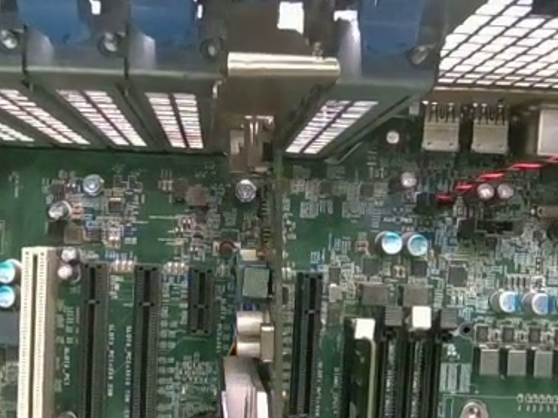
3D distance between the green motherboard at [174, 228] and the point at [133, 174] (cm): 3
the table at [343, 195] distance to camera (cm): Not found.
